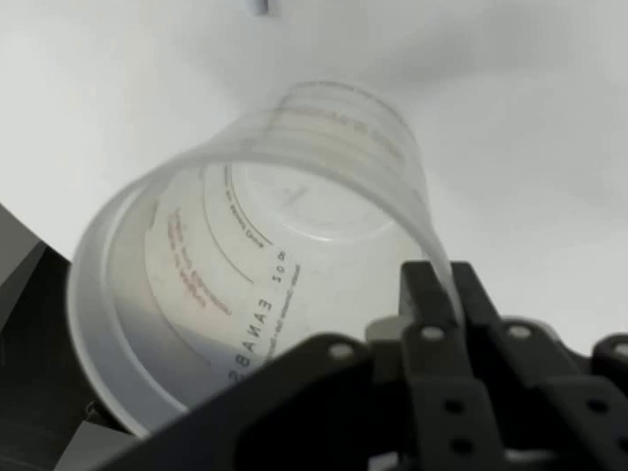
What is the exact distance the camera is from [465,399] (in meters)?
0.099

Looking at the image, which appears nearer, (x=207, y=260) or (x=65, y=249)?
(x=207, y=260)

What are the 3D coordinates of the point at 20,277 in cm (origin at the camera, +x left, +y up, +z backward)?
(61.1, -8.7, -136.8)

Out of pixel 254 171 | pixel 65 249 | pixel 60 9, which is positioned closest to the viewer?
pixel 254 171

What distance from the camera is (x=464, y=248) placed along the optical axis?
408mm

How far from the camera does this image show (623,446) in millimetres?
89

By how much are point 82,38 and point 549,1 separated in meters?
0.251

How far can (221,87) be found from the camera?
1.229 feet

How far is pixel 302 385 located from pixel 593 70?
28.4 centimetres

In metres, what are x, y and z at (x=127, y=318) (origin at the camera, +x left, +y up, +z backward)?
(0.054, -0.024, -0.190)

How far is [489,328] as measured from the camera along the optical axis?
0.131 metres

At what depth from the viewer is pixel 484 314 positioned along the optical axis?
0.139 m

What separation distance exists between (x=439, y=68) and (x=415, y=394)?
273 mm

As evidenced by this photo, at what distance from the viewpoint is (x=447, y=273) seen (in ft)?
0.503

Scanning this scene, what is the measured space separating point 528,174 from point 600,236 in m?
0.061

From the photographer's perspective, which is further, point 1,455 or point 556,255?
point 1,455

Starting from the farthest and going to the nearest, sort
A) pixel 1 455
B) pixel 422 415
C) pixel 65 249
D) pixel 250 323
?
pixel 1 455, pixel 65 249, pixel 250 323, pixel 422 415

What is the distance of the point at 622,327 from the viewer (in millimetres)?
423

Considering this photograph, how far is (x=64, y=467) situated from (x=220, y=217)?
158.1 cm

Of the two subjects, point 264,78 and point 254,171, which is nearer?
point 254,171

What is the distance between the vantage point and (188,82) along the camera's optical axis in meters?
0.377

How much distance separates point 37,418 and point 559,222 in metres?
1.824

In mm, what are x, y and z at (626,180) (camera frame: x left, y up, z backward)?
(-172, 31, -362)
